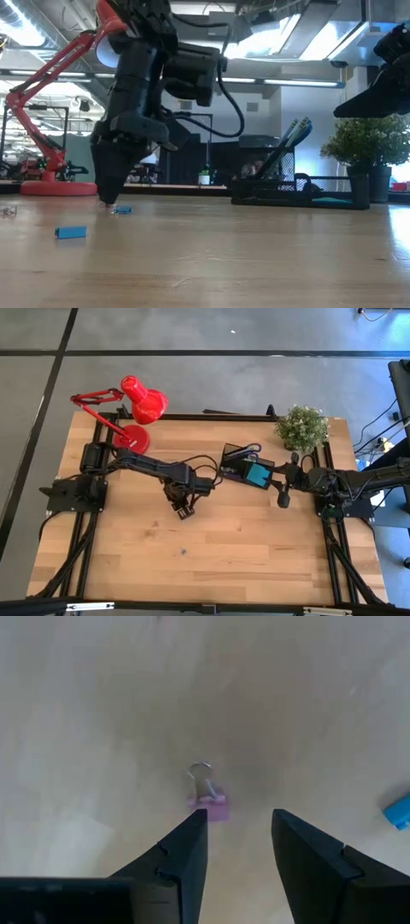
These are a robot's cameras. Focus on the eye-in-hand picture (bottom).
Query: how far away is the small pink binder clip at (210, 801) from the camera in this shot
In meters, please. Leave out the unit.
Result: 0.113
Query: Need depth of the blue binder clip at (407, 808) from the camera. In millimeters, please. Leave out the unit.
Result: 106
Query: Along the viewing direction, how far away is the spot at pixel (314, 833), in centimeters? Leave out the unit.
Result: 7.9
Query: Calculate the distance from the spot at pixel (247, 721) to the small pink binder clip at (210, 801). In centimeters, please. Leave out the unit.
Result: 3.6
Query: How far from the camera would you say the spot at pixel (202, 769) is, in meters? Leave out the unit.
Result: 0.106
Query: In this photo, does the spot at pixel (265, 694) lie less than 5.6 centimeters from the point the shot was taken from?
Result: No
